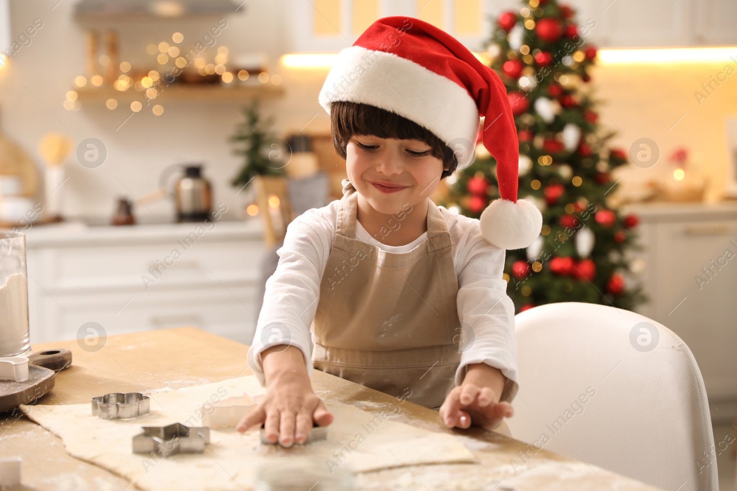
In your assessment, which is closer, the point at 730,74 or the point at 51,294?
the point at 51,294

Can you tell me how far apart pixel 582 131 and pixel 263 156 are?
1450 millimetres

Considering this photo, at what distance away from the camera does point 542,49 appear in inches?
97.3

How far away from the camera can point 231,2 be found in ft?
9.68

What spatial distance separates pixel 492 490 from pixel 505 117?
0.57 metres

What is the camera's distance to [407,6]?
3062 millimetres

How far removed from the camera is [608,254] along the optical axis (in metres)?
2.57

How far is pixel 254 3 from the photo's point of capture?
3238mm

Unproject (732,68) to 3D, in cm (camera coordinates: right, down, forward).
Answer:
(186, -90, 346)

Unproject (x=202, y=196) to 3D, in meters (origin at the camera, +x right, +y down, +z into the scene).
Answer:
(-0.73, -0.22, 2.99)

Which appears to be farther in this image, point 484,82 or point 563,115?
point 563,115

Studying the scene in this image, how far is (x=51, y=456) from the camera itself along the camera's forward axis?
0.66m

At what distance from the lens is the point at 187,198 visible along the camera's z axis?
2941mm

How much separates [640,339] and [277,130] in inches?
106

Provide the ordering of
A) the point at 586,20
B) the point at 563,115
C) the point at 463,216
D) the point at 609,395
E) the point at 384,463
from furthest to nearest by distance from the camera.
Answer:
the point at 586,20 → the point at 563,115 → the point at 463,216 → the point at 609,395 → the point at 384,463

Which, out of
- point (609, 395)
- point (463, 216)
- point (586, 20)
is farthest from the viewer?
point (586, 20)

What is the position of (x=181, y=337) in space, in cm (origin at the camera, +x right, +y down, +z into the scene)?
(-32, 16, 115)

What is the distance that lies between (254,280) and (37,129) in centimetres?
126

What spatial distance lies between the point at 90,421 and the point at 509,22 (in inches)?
86.3

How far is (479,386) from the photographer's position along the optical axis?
2.55 ft

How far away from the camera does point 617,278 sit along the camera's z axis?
8.33 ft

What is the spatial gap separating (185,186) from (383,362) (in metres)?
2.16

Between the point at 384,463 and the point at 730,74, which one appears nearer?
the point at 384,463
